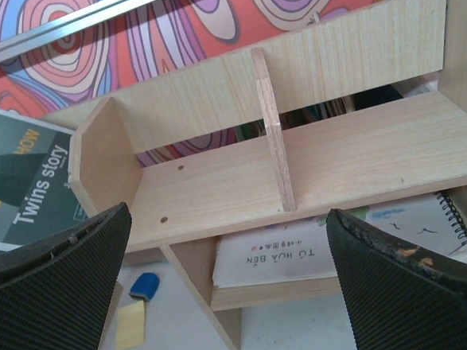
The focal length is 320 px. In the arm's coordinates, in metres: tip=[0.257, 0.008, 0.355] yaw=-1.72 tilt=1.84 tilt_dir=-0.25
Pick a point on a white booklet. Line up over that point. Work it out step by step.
White booklet: at (288, 257)
Where the gripper would land: (279, 325)
Gap right in the image ≈ 0.002 m
Gap up in the image ≈ 0.146 m
Image right, in the arm's axes = (cos(yaw), sin(yaw)) = (cos(-1.72), sin(-1.72)) = (-0.149, -0.989)
Image up, in the arm's axes = (-sin(yaw), cos(yaw)) = (0.989, -0.149)
Move = gap right × image right + gap up × image up = 0.002 × (-0.149, -0.989) + 0.146 × (0.989, -0.149) = (0.144, -0.024) m
Goal = tip + move = (0.257, 0.008) + (0.144, -0.024) = (0.401, -0.016) m
Length of the move = √(0.144² + (-0.024)²) = 0.146 m
Lined up to begin with (within 0.02 m)? 0.146 ≥ 0.02, so no
